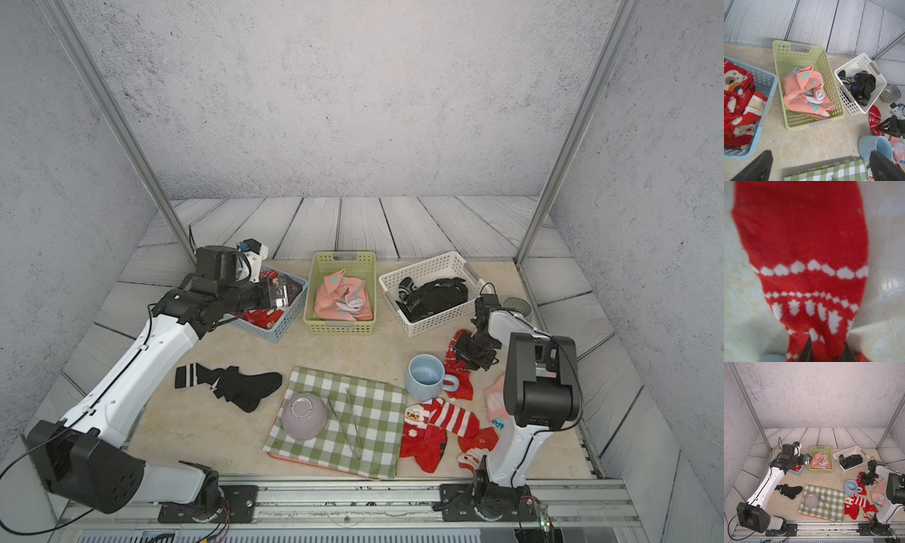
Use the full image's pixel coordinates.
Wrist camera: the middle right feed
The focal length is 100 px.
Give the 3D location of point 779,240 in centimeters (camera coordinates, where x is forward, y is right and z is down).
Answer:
(7.2, -2.2, -1.9)

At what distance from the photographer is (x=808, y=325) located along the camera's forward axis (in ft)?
0.254

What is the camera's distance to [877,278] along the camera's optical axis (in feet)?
0.203

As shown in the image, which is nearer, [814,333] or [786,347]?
[814,333]

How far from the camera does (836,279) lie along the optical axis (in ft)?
0.220

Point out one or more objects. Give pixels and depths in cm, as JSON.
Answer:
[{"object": "red sock", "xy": [803, 235], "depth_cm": 6.7}]

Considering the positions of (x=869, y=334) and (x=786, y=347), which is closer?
(x=869, y=334)

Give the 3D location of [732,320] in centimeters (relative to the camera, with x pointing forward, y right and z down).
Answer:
(14.0, -10.2, 5.8)

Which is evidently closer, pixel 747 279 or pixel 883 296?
pixel 883 296

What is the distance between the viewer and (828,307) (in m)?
0.074

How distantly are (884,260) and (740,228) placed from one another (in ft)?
0.322

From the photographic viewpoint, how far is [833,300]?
0.233 feet

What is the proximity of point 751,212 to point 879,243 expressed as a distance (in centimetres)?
8.1

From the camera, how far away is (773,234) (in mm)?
72

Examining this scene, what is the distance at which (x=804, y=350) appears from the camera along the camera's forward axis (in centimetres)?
7.0

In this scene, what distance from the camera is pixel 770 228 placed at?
72mm

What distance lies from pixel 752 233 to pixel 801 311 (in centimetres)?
6.4

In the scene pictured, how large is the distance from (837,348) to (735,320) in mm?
136
